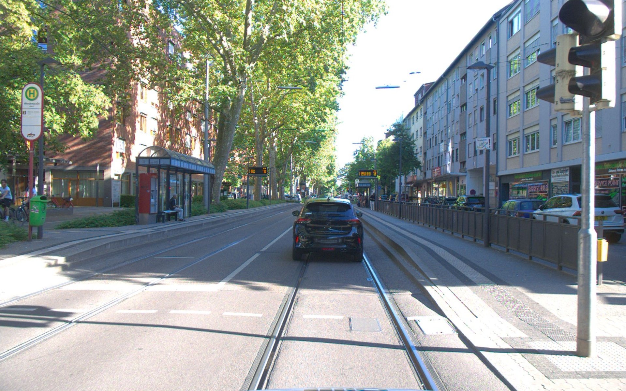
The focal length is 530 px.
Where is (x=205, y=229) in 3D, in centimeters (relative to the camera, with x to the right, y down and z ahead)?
(-462, 143, 2150)

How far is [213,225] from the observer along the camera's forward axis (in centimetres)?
2314

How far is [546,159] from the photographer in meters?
32.1

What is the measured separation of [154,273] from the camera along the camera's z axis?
1033cm

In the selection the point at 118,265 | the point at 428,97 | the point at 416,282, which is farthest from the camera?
the point at 428,97

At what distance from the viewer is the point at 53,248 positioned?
11959mm

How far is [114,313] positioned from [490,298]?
5.13 meters

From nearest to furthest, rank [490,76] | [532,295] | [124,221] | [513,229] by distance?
[532,295]
[513,229]
[490,76]
[124,221]

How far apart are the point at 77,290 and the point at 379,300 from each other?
15.9ft

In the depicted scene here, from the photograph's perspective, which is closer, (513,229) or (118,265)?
(118,265)

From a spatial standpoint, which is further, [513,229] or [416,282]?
[513,229]

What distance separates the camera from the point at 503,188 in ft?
148

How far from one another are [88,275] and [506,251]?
9017mm

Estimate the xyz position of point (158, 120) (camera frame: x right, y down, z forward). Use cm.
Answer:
(-1779, -763, 5879)

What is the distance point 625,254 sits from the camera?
1445 centimetres

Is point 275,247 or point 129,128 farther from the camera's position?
point 129,128

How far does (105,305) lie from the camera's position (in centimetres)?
736

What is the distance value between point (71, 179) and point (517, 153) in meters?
37.3

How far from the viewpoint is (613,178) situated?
981 inches

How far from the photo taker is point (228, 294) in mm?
8057

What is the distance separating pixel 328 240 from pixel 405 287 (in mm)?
3094

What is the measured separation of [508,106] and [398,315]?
117ft

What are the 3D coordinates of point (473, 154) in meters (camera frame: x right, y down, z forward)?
(14.59, -3.35, 49.42)
